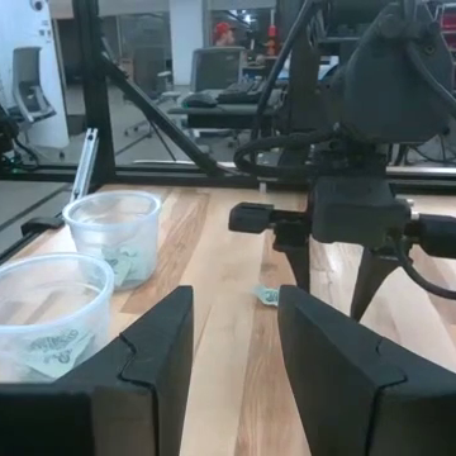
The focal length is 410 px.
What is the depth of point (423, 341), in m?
0.360
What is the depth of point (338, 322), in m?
0.080
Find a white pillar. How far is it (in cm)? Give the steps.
Position in the image: (189, 33)
Endpoints: (172, 42), (206, 41)
Span in pixels = sqrt((206 - 172)^2 + (42 - 41)^2) = 34 px
Physical span ≈ 32.0 cm
Distance = focal length * physical span / span in pixels = 410 * 32.0 / 34 = 385.9 cm
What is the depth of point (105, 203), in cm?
48.1
